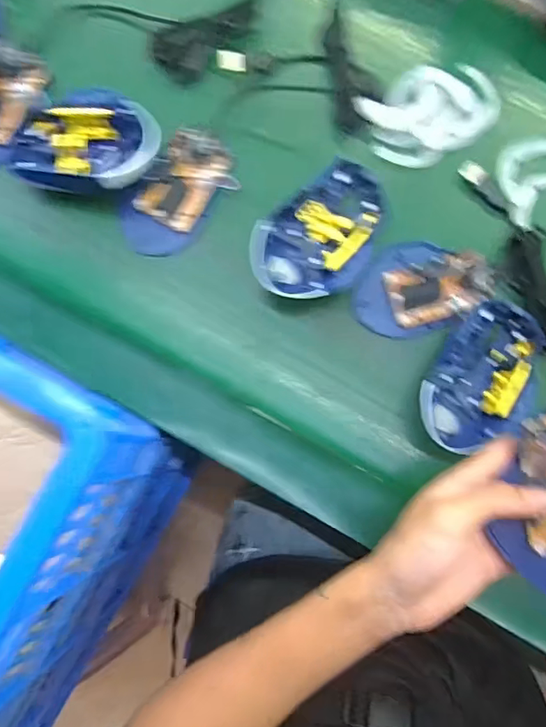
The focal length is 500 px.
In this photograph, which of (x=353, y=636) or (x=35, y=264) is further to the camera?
(x=35, y=264)

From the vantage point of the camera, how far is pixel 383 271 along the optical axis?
41.3 cm

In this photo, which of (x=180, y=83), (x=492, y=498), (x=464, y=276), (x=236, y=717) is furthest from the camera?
(x=180, y=83)

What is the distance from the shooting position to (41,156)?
421 millimetres

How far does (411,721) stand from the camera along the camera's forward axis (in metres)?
0.338

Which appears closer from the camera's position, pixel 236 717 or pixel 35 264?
pixel 236 717

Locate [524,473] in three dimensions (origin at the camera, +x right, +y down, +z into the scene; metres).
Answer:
(0.154, 0.068, 0.297)

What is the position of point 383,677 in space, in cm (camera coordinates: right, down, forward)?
(8.9, 25.5, 37.2)

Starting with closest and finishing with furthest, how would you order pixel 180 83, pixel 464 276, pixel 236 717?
pixel 236 717, pixel 464 276, pixel 180 83

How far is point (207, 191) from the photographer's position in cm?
42.5

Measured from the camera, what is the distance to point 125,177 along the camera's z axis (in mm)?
399

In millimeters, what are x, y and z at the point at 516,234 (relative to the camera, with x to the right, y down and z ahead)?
(195, -100, 413)

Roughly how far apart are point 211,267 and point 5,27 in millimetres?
267

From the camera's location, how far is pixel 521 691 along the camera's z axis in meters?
0.411

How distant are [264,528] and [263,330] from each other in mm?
200

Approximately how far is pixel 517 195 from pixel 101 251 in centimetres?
34.1

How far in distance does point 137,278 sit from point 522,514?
0.330 m

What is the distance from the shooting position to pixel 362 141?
1.427ft

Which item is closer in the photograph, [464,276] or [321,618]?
[321,618]

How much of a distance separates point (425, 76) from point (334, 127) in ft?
0.268

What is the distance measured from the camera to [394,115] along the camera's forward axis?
428 millimetres

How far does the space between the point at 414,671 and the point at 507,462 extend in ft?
0.658

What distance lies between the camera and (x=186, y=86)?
1.467 feet
